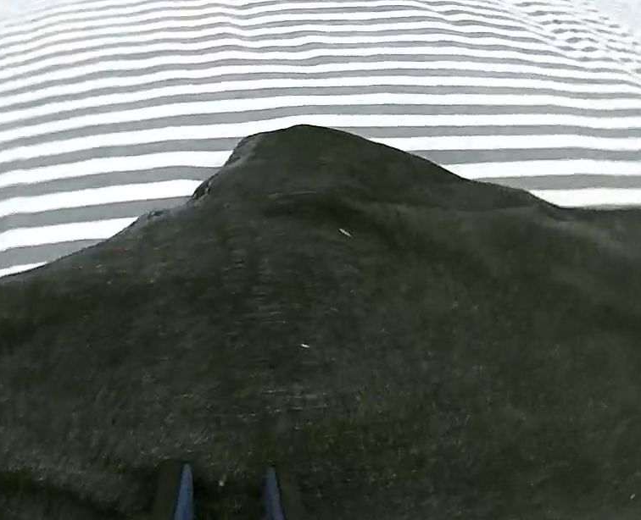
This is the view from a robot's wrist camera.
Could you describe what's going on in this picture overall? A dark, nearly black piece of cloth fills the lower part of the view, rising to a peak near the middle. Behind it lies a grey-and-white striped fabric surface, possibly bedding. Two narrow bluish tips, probably the gripper's, poke in at the bottom edge.
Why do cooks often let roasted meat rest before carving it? Resting helps the meat hold on to its juices so that less runs out when it is cut.
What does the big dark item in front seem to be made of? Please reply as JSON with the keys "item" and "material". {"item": "big dark item in front", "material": "fabric"}
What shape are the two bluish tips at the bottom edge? Narrow and tapered
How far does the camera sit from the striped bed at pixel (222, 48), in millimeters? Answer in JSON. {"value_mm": 261}
